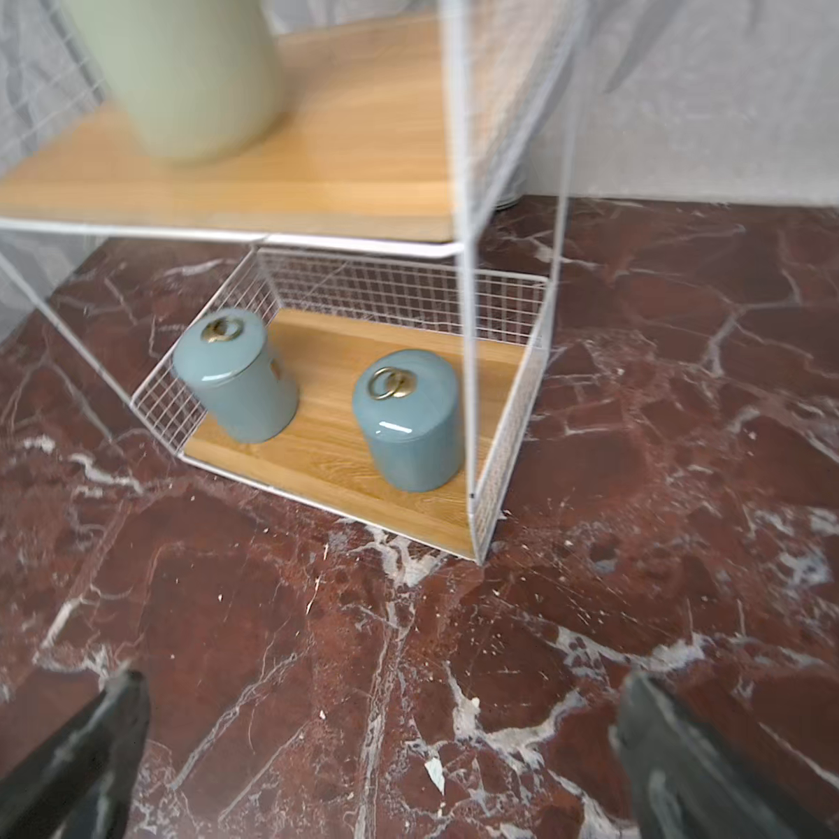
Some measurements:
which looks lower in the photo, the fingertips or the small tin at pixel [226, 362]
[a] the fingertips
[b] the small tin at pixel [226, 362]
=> a
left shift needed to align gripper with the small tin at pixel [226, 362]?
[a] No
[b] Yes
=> b
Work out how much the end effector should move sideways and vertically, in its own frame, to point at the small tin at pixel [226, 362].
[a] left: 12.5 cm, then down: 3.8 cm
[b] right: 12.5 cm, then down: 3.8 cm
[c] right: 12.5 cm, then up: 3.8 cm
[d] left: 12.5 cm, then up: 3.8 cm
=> a
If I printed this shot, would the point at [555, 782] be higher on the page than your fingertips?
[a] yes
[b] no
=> b
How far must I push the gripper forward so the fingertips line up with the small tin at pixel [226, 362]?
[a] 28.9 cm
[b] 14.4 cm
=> a
